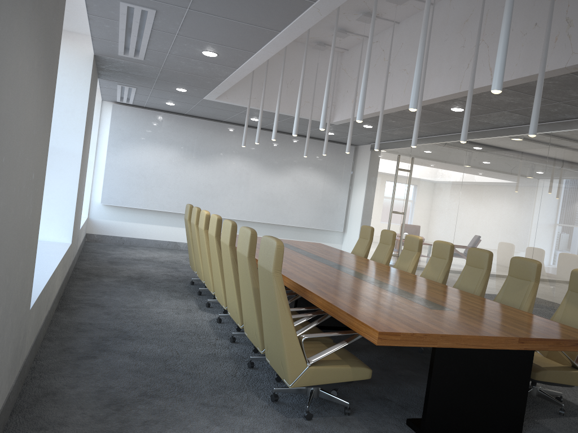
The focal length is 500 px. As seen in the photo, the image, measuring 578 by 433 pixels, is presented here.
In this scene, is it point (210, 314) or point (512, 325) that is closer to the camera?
point (512, 325)

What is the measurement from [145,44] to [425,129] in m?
6.02

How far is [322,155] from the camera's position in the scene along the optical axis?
1407cm

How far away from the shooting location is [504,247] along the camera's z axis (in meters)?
8.67

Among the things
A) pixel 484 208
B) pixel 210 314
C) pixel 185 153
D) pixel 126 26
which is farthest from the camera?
pixel 185 153

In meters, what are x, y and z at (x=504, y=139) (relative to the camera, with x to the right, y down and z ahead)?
(3.87, -1.38, 8.97)

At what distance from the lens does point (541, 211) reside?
8.04 meters

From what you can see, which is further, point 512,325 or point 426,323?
point 512,325

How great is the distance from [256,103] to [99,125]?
4.48m

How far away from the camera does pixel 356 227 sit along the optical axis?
1401cm

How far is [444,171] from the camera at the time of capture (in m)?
10.5

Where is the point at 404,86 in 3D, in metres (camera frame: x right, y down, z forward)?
(1.90, -2.14, 8.25)

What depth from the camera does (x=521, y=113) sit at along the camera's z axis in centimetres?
771

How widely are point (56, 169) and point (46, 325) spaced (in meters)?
3.12

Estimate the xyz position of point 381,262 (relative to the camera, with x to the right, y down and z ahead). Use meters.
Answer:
(1.64, 0.82, 8.88)

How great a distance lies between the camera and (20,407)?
3.57 meters

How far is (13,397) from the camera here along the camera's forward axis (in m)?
3.51

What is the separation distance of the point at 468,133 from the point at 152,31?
6486mm

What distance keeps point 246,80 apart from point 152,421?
25.6ft

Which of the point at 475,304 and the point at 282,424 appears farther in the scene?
the point at 475,304

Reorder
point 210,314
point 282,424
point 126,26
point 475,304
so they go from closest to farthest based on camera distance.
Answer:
point 282,424
point 475,304
point 126,26
point 210,314

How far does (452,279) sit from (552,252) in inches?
94.5

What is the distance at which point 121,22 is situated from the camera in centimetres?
578
